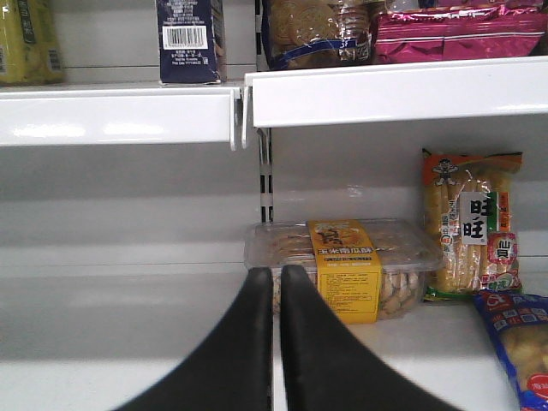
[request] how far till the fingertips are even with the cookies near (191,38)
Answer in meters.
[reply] approx. 0.222 m
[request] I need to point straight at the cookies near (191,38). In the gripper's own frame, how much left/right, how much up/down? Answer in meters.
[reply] left by 0.055 m and up by 0.065 m
